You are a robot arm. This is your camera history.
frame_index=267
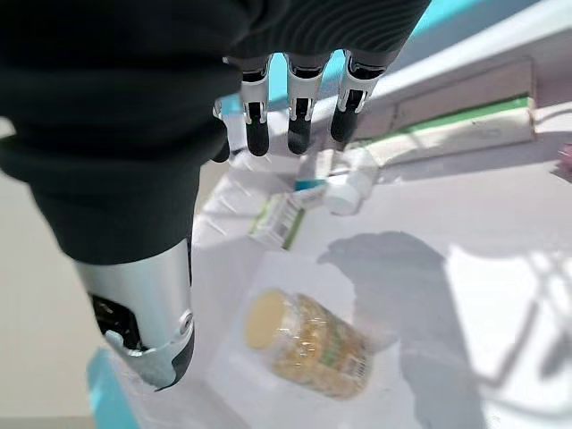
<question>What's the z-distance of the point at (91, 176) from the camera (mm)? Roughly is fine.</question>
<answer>50</answer>
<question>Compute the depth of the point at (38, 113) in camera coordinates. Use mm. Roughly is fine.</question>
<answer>44</answer>
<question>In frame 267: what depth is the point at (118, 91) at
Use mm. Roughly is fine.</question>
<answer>44</answer>
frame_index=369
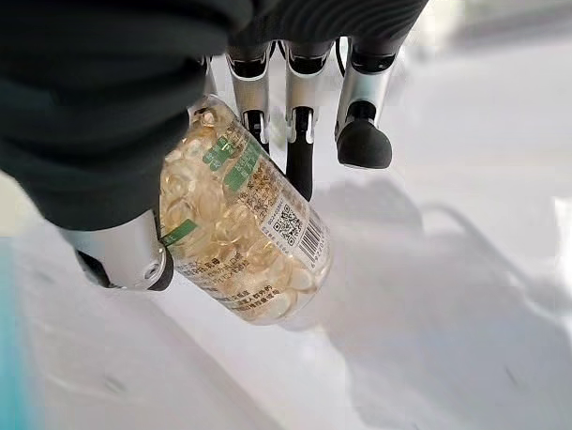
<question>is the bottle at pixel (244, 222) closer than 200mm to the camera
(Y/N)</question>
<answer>Y</answer>
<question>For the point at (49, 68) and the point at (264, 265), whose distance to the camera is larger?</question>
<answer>point at (264, 265)</answer>
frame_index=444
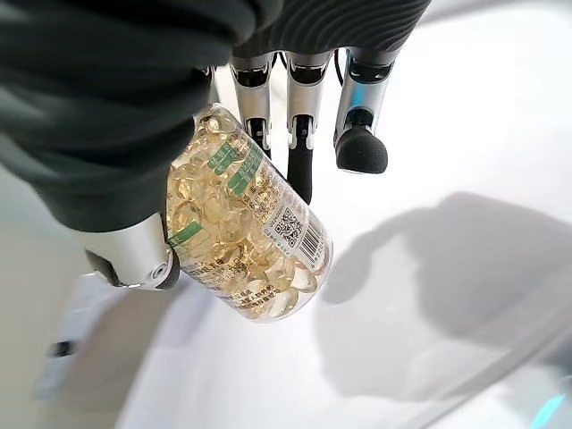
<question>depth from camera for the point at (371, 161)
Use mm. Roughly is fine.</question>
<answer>104</answer>
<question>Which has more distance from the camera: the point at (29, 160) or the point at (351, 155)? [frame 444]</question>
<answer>point at (351, 155)</answer>
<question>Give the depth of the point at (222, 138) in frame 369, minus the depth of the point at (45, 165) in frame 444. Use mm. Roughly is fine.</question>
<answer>47</answer>
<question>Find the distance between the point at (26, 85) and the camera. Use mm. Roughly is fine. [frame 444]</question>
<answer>36</answer>
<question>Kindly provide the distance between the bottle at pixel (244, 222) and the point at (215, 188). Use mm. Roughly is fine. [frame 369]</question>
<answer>15</answer>
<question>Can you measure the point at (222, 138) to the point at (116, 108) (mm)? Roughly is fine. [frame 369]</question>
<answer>50</answer>
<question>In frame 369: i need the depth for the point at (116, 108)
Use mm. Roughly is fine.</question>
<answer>40</answer>
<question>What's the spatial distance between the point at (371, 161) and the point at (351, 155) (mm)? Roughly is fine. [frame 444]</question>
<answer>8</answer>
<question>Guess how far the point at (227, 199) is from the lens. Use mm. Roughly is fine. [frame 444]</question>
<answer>90</answer>
